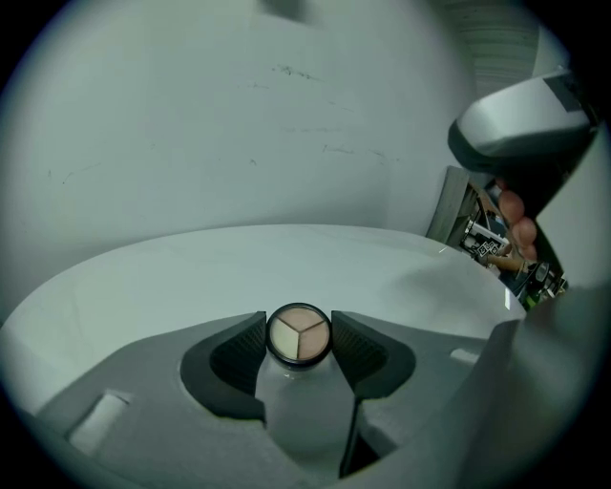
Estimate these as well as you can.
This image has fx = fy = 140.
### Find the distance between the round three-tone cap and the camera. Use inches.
Approx. 3.8 inches.

